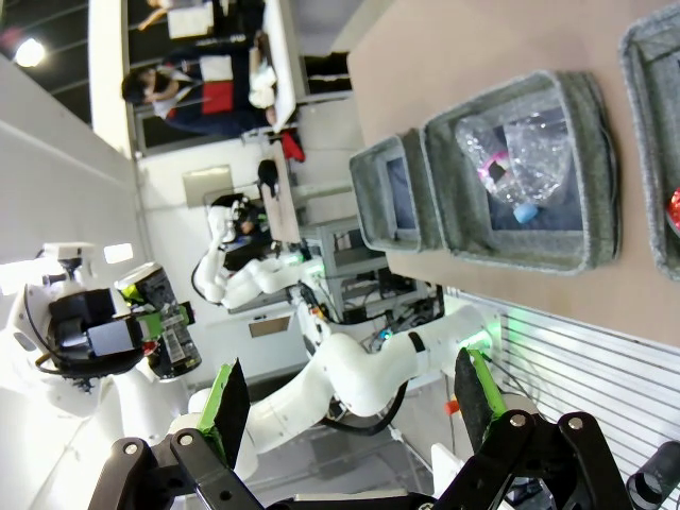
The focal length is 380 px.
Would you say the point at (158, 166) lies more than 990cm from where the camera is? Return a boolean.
false
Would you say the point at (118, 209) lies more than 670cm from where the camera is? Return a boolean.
false
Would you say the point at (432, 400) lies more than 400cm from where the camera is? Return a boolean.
false
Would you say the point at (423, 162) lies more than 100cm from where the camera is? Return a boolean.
false
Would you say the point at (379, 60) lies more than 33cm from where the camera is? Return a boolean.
true
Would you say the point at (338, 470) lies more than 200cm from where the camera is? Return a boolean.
true
